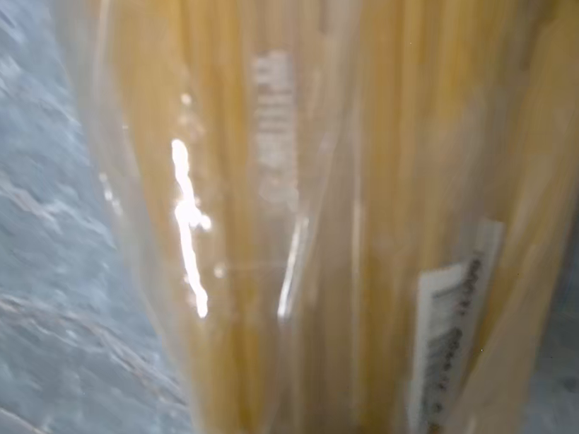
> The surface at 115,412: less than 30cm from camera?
yes
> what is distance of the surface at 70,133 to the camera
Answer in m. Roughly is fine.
0.10m or so.
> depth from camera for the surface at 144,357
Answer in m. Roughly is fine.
Somewhere near 0.12m.
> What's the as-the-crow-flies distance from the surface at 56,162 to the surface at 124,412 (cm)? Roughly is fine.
That's roughly 6cm.
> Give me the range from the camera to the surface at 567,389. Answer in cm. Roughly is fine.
Estimated at 10cm.
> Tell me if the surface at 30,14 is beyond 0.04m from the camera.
yes
